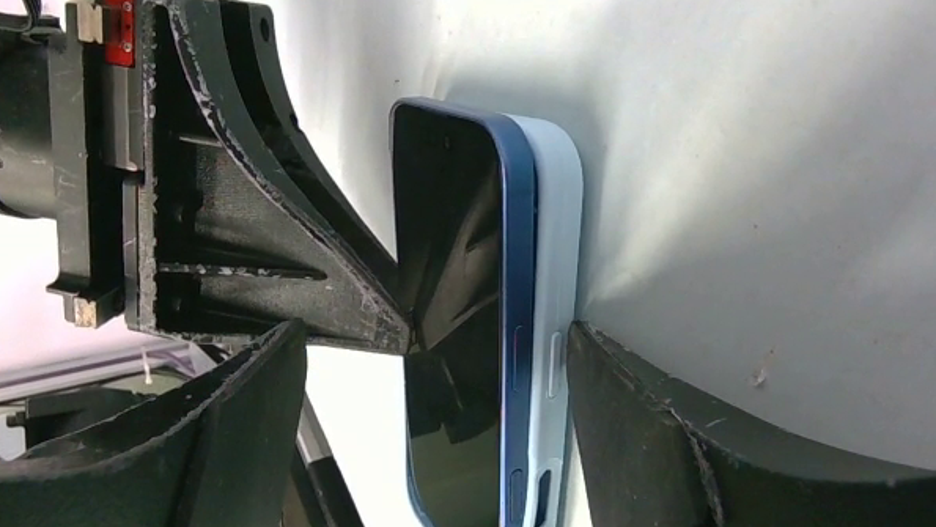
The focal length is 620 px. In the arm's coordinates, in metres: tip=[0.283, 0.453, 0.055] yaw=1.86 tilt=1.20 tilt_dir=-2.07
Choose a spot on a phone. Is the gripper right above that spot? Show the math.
Phone: at (466, 170)
Spot straight below the gripper: (484, 322)
Gap right in the image ≈ -0.004 m
Gap up in the image ≈ 0.038 m
Image right, in the arm's axes = (cos(yaw), sin(yaw)) = (cos(1.86), sin(1.86)) = (-0.285, 0.958)
Image up, in the arm's axes = (-sin(yaw), cos(yaw)) = (-0.958, -0.285)
Move = gap right × image right + gap up × image up = -0.004 × (-0.285, 0.958) + 0.038 × (-0.958, -0.285) = (-0.035, -0.015) m
New position = tip + move = (0.283, 0.453) + (-0.035, -0.015) = (0.248, 0.438) m
Distance to move = √((-0.035)² + (-0.015)²) = 0.038 m
Lined up (within 0.02 m)? 0.038 ≥ 0.02, so no
